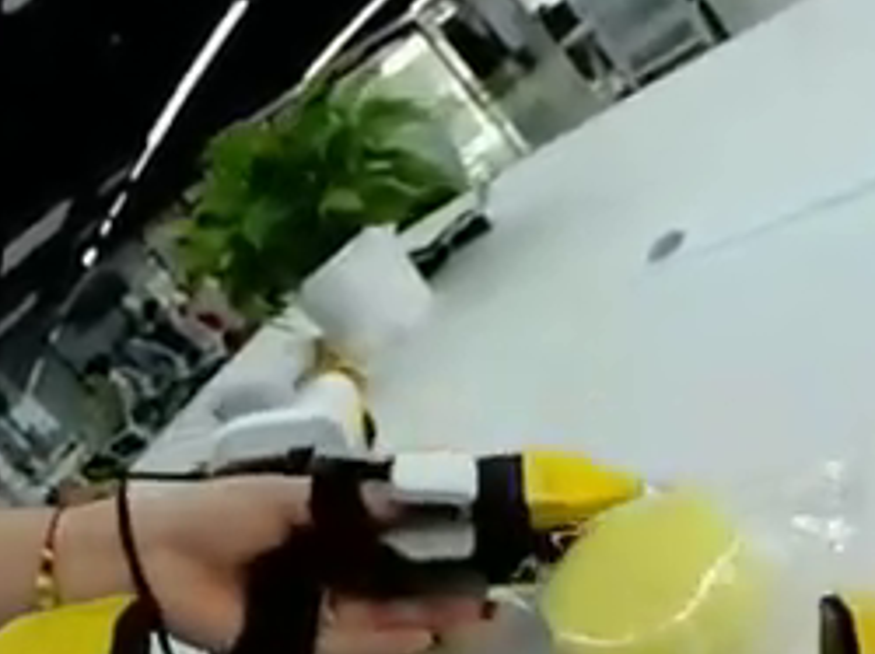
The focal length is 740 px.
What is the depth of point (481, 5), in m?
5.40
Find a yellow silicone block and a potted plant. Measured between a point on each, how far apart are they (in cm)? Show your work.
Yellow silicone block: pixel (656, 610), depth ≈ 21.4 cm
Potted plant: pixel (313, 183), depth ≈ 83.0 cm
Offset in the image plane ≈ 33.5 cm
Depth offset = 83.0 - 21.4 = 61.6 cm
Straight-line distance = √(offset in the image plane² + depth offset²) = √(33.5² + 61.6²) = 70.1 cm
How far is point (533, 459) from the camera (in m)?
0.29
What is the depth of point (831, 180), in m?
0.45
